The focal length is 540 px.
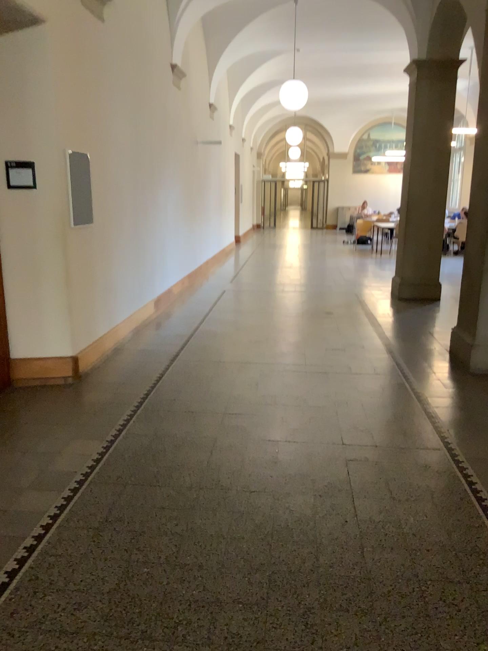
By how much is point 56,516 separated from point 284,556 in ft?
3.64

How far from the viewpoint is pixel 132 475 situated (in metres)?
3.01

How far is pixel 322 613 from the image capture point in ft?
6.66

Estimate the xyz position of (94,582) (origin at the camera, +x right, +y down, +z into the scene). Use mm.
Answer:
(-599, 1061, 2176)

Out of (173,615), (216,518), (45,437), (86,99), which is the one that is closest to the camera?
(173,615)

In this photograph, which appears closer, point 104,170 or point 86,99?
point 86,99

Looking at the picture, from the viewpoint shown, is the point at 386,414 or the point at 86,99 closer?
the point at 386,414

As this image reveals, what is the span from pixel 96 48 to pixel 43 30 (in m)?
0.88

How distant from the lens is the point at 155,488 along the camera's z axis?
289 centimetres

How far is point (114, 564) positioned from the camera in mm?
2283

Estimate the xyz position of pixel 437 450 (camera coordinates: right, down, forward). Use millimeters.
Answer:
(1198, 813, 3340)

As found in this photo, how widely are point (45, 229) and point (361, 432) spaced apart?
2773mm

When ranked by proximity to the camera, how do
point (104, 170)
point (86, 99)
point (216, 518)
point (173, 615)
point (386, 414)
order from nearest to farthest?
point (173, 615), point (216, 518), point (386, 414), point (86, 99), point (104, 170)

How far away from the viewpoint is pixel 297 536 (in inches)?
97.6

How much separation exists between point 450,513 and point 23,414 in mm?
2836

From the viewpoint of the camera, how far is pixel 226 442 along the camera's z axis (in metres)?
3.44

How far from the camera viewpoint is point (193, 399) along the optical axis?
13.6ft

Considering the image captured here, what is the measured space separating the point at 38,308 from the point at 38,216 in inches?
28.3

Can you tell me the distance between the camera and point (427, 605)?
6.81 feet

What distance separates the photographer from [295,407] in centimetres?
403

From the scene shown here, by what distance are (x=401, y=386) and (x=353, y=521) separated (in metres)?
2.04

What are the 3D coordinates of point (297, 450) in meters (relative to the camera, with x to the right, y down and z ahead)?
(0.34, 0.82, 3.35)
